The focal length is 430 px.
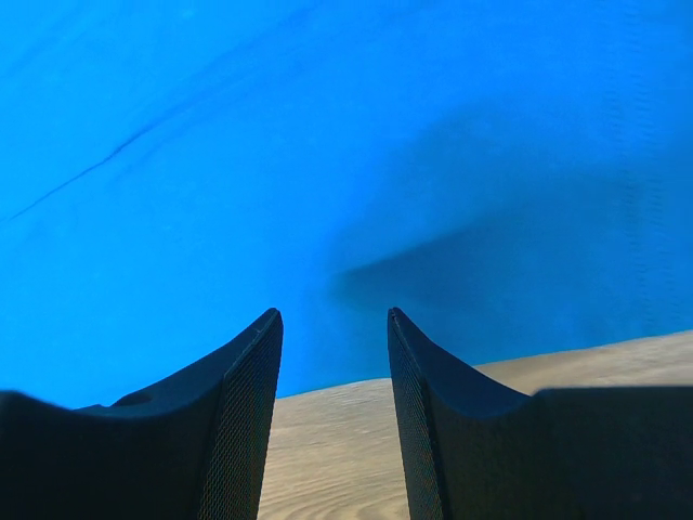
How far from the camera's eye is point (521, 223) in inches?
5.58

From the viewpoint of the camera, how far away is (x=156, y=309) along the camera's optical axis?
0.698ft

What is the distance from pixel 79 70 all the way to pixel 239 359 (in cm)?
16.9

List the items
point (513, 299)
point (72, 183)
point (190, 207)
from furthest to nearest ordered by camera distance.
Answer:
1. point (72, 183)
2. point (190, 207)
3. point (513, 299)

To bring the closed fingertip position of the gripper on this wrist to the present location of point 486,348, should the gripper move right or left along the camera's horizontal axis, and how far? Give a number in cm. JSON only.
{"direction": "right", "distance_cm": 5.7}

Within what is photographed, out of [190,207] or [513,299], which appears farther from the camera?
[190,207]

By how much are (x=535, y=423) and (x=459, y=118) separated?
12.0 centimetres

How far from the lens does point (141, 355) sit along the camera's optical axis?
0.745 ft

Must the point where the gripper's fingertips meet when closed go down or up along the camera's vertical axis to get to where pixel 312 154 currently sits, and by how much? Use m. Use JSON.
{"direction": "up", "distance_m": 0.060}

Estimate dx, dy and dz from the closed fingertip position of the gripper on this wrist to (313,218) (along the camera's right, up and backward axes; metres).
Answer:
(-0.008, 0.037, -0.019)

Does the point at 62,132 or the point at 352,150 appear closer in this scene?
the point at 352,150

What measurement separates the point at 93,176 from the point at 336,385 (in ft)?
0.498

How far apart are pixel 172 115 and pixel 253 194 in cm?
4.9

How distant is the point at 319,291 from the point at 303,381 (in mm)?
46

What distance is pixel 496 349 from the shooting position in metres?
0.157

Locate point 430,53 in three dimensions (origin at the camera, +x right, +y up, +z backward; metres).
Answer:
(0.026, 0.068, -0.137)

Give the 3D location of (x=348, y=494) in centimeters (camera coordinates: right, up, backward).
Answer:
(-0.1, -11.3, -20.5)

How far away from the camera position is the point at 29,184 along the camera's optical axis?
8.65 inches

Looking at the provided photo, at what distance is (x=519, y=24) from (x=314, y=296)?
0.393ft

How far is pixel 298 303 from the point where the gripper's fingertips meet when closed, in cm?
3.7

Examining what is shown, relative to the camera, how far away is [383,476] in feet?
0.635

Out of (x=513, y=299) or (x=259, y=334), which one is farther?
(x=513, y=299)

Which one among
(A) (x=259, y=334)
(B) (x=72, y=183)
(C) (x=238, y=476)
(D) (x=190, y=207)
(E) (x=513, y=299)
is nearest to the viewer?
(C) (x=238, y=476)

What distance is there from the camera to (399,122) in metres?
0.146

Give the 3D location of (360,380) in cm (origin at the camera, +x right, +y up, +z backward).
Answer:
(0.5, -5.1, -18.2)

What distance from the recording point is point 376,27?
14.0 cm

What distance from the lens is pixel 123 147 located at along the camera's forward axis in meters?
0.191
